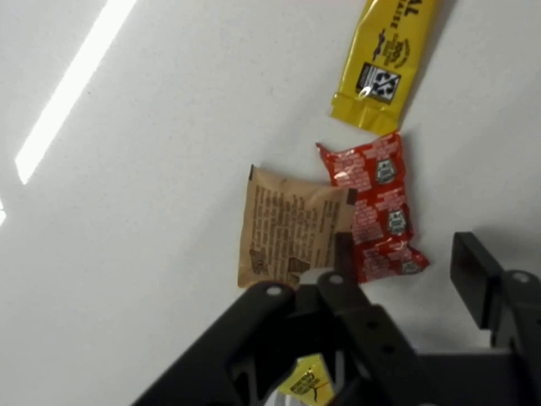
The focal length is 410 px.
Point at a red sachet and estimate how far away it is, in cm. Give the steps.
Location: (366, 168)
Edges: (359, 145), (389, 275)
Size in the image = √((389 - 359)² + (275 - 145)²) = 133 px
Actual size ≈ 6.0 cm
Depth = focal length × actual size / size in the image = 410 × 6.0 / 133 = 18.5 cm
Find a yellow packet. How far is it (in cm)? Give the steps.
Location: (394, 24)
Edges: (351, 48), (416, 69)
Size in the image = √((416 - 351)² + (69 - 48)²) = 68 px
Actual size ≈ 2.7 cm
Depth = focal length × actual size / size in the image = 410 × 2.7 / 68 = 16.3 cm
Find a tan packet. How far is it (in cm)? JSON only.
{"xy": [298, 210], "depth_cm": 17.6}
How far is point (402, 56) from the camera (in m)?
0.159
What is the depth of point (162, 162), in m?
0.189
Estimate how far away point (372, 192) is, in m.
0.173
